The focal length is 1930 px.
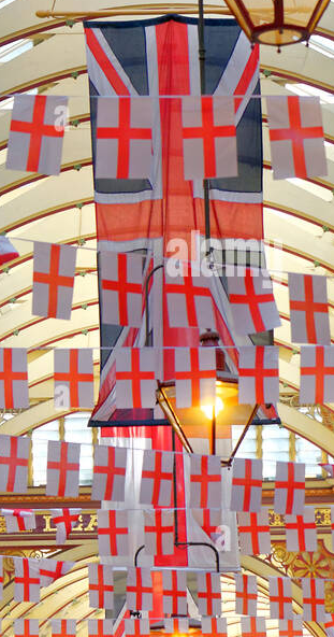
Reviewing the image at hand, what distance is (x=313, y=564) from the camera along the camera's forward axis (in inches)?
1541

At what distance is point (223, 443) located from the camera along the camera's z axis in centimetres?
1939

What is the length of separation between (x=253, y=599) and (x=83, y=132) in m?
16.5

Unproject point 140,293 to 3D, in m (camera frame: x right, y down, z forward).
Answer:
(-0.26, -0.24, 18.67)

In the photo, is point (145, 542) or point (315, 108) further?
point (145, 542)

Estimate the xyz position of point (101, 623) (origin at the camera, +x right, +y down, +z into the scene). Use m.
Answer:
(-0.91, 4.21, 26.71)

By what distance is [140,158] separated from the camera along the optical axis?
13976 millimetres

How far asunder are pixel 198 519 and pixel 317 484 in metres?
15.1

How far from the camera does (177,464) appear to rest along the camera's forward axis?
24500mm

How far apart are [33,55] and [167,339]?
8340mm

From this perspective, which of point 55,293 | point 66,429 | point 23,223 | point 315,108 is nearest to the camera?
point 315,108

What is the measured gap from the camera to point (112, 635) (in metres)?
26.5

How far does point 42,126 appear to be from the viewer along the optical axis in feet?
45.0

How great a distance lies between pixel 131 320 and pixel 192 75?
2631 mm

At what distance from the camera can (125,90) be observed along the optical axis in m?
17.0

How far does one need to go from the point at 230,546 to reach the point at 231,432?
7.23 meters

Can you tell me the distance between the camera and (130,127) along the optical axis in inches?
544

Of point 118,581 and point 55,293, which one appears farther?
point 118,581

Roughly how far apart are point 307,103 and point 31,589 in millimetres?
12435

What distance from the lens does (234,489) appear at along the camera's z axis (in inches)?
901

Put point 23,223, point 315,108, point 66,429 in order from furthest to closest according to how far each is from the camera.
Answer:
point 66,429
point 23,223
point 315,108

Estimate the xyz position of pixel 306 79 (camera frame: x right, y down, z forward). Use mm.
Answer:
(1838, -3146, 25317)

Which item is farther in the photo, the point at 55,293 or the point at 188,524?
the point at 188,524
